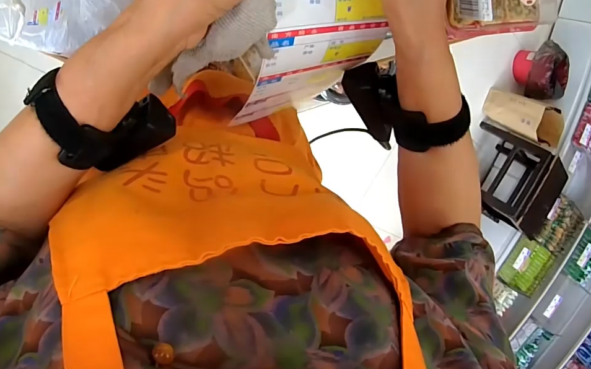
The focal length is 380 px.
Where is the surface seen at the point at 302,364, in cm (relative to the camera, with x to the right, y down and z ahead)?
(0.5, 8.5, 16.6)

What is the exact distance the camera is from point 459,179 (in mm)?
285

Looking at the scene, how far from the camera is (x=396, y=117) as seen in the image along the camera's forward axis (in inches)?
11.51

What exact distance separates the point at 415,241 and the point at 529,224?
4.922ft

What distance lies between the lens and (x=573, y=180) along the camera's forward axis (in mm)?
1422

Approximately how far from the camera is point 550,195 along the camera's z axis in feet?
4.617

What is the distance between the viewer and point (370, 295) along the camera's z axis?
0.680ft

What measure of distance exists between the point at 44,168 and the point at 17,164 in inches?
0.74

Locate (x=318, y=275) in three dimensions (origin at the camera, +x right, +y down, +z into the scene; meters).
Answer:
(0.013, 0.051, 0.209)

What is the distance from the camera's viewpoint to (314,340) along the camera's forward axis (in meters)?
0.182

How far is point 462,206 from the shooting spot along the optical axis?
294 millimetres

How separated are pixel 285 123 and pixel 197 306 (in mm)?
294

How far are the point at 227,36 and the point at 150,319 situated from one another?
0.161 metres

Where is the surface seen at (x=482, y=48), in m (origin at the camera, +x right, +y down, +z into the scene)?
(0.890, -0.605, 1.543)

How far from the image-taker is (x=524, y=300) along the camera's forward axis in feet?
5.136

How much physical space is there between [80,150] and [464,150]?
276mm

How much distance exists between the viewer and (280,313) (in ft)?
0.614
